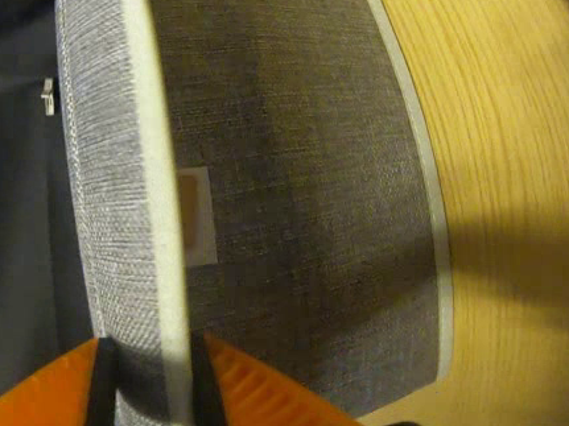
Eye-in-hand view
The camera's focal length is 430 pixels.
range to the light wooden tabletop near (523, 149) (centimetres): 19.1
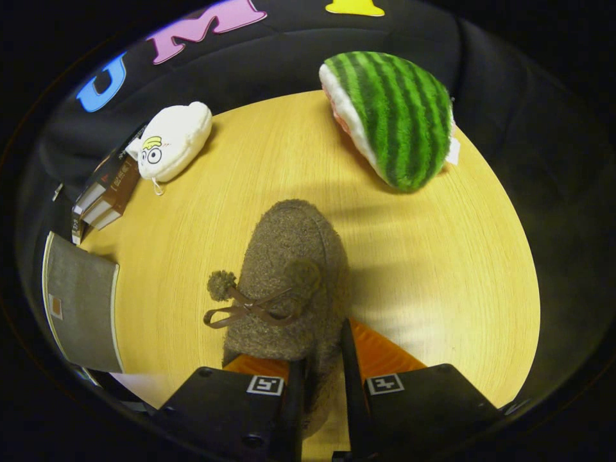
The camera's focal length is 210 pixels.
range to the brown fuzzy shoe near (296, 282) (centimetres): 11.4
